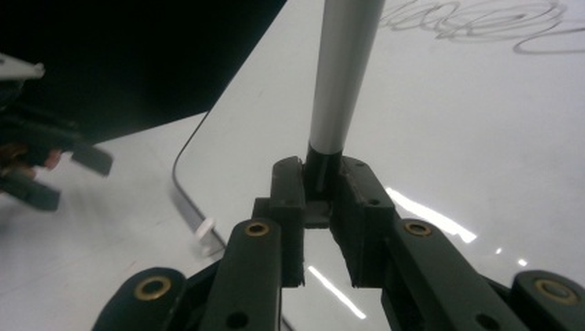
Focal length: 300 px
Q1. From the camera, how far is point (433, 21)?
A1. The depth of point (433, 21) is 233mm.

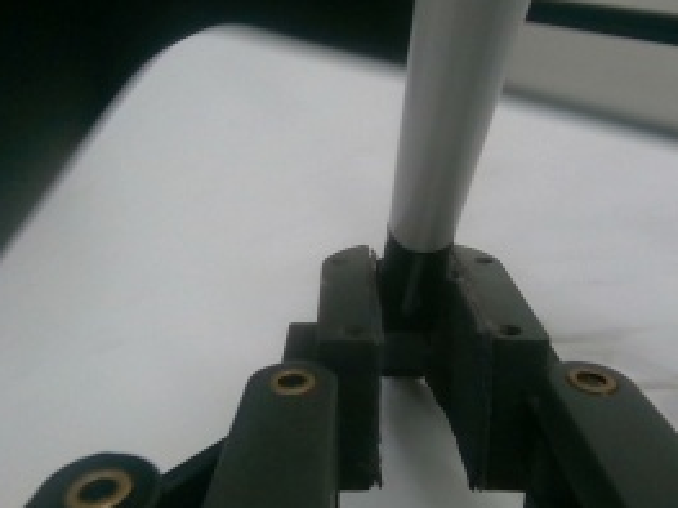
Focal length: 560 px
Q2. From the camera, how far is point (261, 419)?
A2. The depth of point (261, 419) is 63mm.

